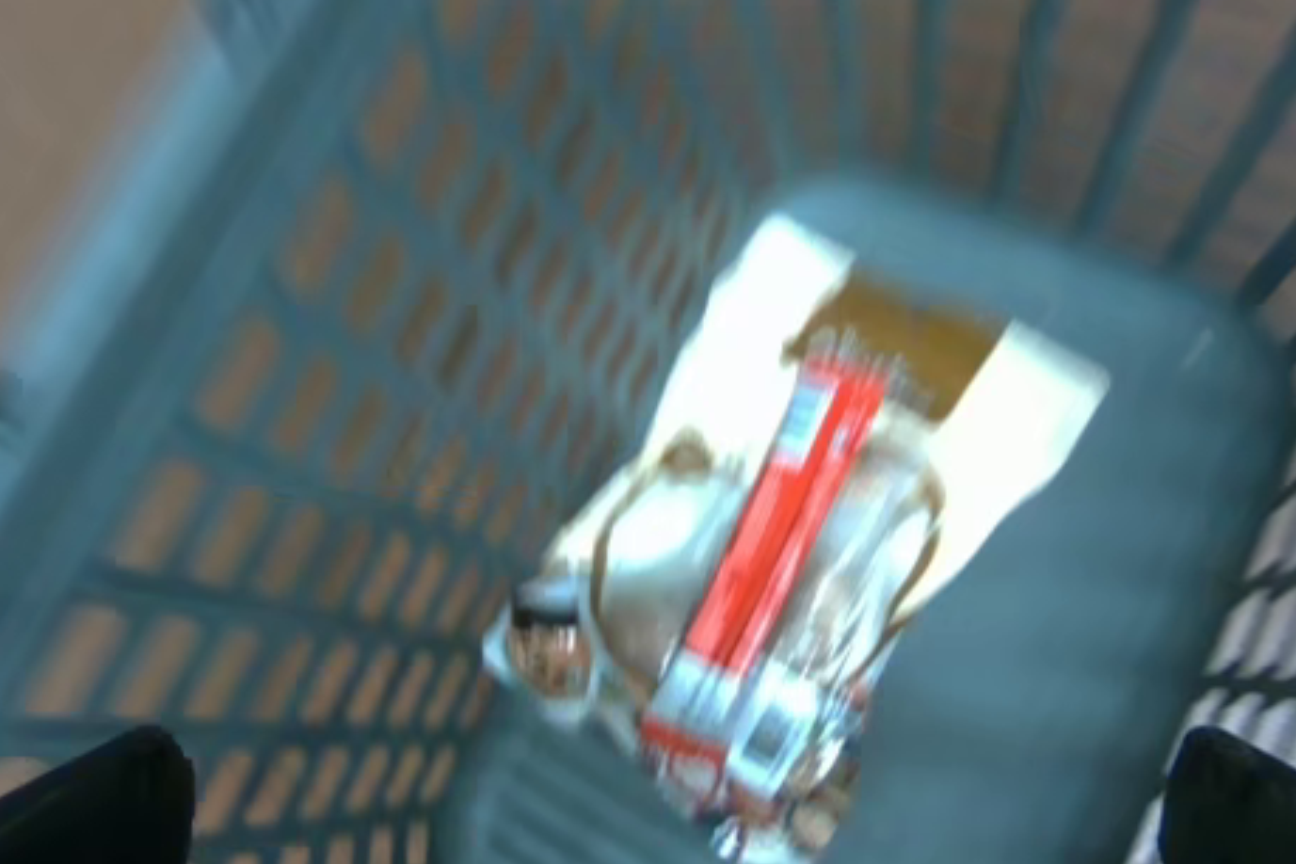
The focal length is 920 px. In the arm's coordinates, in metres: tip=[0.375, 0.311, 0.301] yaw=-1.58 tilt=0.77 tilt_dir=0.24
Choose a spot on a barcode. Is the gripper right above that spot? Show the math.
Barcode: pixel (811, 399)
Where the gripper would land: (816, 741)
Error right in the picture ≈ 0.004 m
Error up in the picture ≈ 0.126 m
Picture right, in the arm's axes = (cos(yaw), sin(yaw)) = (cos(-1.58), sin(-1.58)) = (-0.009, -1.000)
Picture up, in the arm's axes = (-sin(yaw), cos(yaw)) = (1.000, -0.009)
Move = error right × picture right + error up × picture up = 0.004 × (-0.009, -1.000) + 0.126 × (1.000, -0.009) = (0.126, -0.005) m
Goal = tip + move = (0.375, 0.311) + (0.126, -0.005) = (0.501, 0.306) m
Distance to move = √(0.126² + (-0.005)²) = 0.126 m
Lined up (within 0.02 m)? 0.126 ≥ 0.02, so no
